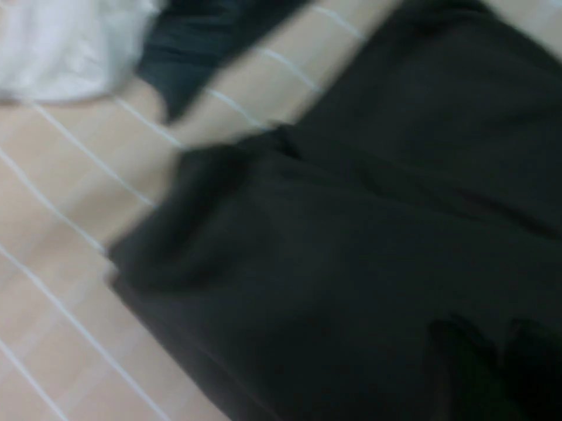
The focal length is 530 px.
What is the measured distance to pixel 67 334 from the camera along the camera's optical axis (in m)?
0.30

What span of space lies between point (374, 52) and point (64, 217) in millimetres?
207

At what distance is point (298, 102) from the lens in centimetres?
30.7

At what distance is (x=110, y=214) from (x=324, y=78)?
14.8 cm

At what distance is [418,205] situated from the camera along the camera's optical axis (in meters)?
0.27

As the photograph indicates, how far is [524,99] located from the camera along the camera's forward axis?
0.27 metres

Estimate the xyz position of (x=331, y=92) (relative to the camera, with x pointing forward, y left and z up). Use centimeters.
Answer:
(30.4, -2.9, 6.8)

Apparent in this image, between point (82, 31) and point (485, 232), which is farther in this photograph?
point (82, 31)

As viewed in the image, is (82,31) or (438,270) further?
(82,31)

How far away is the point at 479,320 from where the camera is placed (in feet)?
0.81

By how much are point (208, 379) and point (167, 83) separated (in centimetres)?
17.8

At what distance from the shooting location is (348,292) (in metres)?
0.26

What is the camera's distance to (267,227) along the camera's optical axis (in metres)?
0.28

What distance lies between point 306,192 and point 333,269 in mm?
44

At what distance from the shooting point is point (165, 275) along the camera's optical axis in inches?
11.34

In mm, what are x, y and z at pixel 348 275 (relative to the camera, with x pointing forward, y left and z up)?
(265, -34, -33)

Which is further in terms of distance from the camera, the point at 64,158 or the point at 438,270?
the point at 64,158

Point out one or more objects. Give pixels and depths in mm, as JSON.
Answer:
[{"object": "dark teal garment", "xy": [204, 47], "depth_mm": 330}, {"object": "checked beige cloth", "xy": [17, 245], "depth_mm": 322}, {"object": "white garment", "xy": [70, 53], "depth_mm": 343}, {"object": "folded black shirt", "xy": [397, 234], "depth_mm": 268}]
